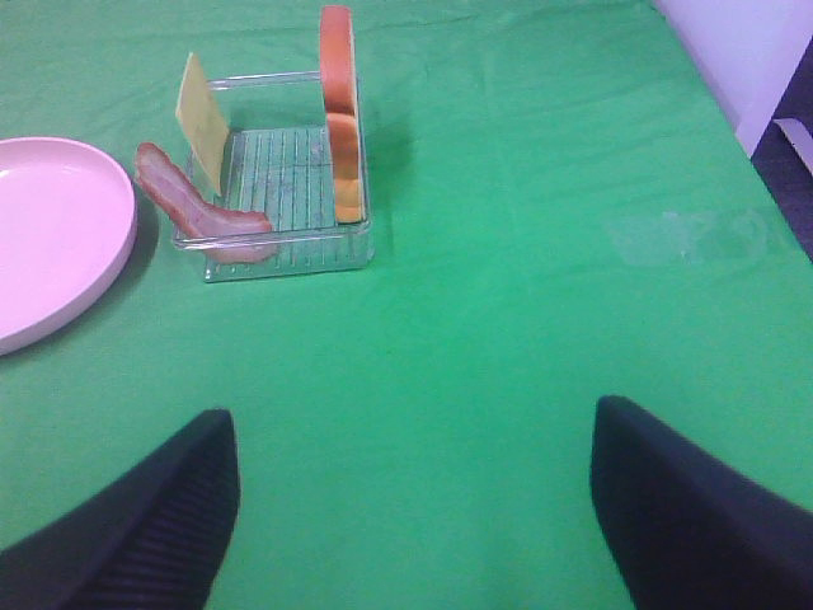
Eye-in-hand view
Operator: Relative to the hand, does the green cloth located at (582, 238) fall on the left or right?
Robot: right
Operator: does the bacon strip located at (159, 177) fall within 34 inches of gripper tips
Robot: Yes.
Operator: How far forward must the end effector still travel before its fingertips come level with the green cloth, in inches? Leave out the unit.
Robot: 13.8
